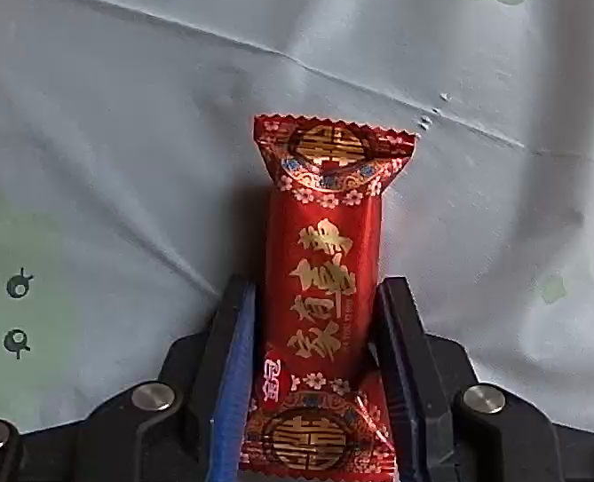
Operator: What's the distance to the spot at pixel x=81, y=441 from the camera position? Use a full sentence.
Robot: From where the picture was taken, the spot at pixel x=81, y=441 is about 7.1 cm away.
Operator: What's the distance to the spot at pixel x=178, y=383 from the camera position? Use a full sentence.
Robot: From where the picture was taken, the spot at pixel x=178, y=383 is about 8.9 cm away.
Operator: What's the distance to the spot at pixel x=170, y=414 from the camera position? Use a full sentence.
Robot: From where the picture was taken, the spot at pixel x=170, y=414 is about 7.9 cm away.
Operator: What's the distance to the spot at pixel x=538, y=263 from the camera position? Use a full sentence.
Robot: From where the picture was taken, the spot at pixel x=538, y=263 is about 12.3 cm away.
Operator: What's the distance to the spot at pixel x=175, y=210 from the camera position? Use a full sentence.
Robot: From where the picture was taken, the spot at pixel x=175, y=210 is about 13.0 cm away.
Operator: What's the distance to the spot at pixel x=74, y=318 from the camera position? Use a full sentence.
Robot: From where the picture was taken, the spot at pixel x=74, y=318 is about 12.5 cm away.
